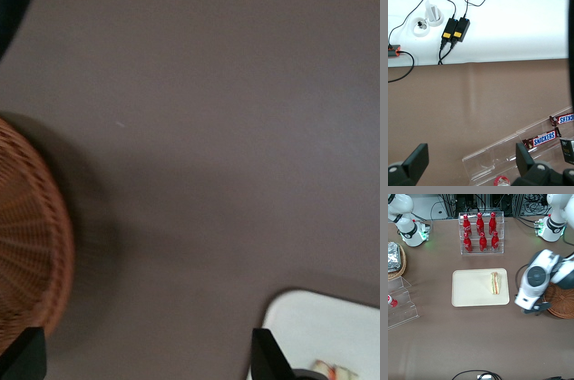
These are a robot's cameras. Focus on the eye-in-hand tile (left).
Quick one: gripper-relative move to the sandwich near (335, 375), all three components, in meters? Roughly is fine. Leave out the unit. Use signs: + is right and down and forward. (+0.18, +0.14, +0.18)
